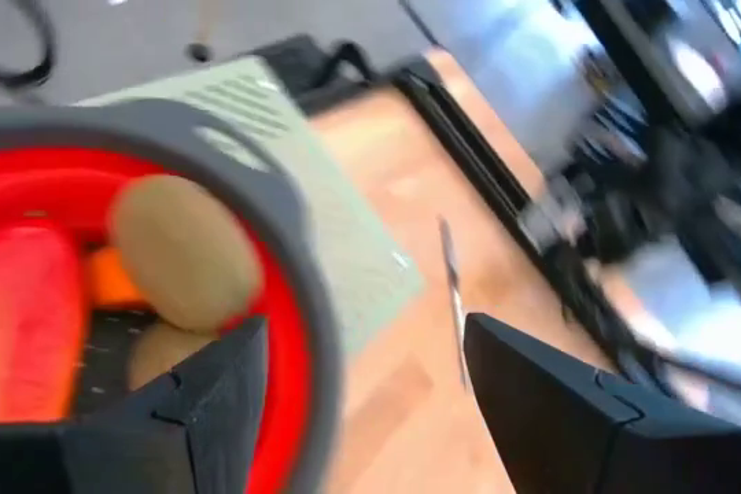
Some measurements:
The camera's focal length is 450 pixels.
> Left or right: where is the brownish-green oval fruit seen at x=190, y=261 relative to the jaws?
left
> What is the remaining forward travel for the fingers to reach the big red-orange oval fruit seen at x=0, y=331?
4.2 centimeters
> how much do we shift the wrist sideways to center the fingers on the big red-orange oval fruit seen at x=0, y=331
12.6 centimeters to the left
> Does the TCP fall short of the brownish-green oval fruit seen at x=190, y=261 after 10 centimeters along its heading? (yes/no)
no
